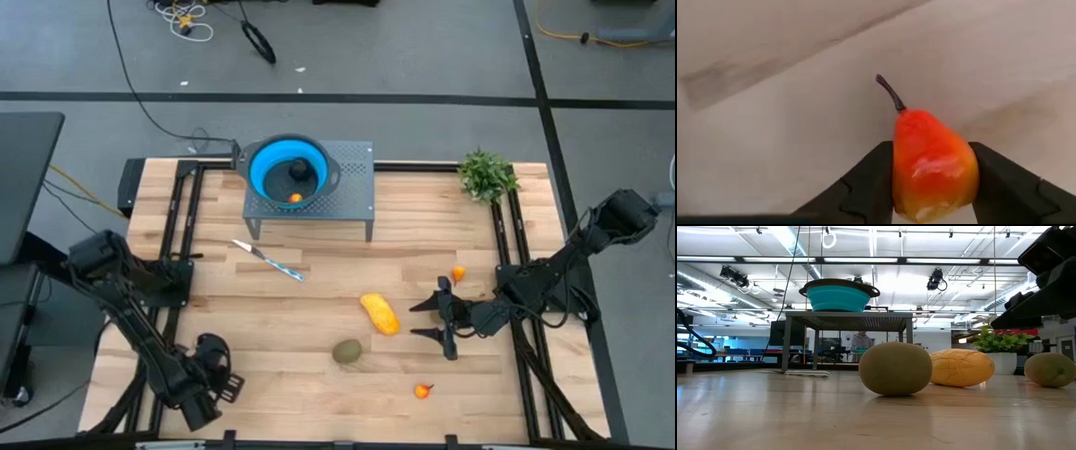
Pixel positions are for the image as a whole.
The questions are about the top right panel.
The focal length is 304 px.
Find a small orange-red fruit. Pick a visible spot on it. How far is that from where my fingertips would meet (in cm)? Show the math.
Where the fingertips would meet: pixel (932, 158), depth ~ 11.0 cm
Small orange-red fruit: pixel (929, 163), depth ~ 8.5 cm
Forward = object depth - fingertip depth = 8.5 - 11.0 = -2.5 cm
Right of the fingertips ~ -0.3 cm
Down from the fingertips ~ -0.3 cm
Total distance = sqrt(forward**2 + right**2 + down**2) = sqrt((-2.5)**2 + (-0.3)**2 + (-0.3)**2) = 2.5 cm
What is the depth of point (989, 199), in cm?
8.3
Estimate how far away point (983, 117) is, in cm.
12.1
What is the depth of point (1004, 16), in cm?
11.2
